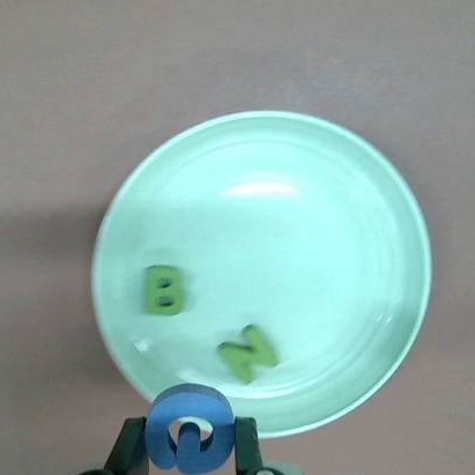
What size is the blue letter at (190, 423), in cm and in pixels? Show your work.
Real size ≈ 3.0 cm
Opposite edges: (190, 384), (190, 474)
Apparent size = 474 - 384 = 90 px
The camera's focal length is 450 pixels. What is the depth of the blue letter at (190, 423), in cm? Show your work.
Depth = focal length × real size / apparent size = 450 × 3.0 / 90 = 15.0 cm
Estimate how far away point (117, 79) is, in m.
0.258
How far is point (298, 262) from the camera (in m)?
0.282
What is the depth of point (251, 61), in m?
0.257
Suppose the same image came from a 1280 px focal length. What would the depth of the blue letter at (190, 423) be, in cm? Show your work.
Depth = focal length × real size / apparent size = 1280 × 3.0 / 90 = 42.7 cm
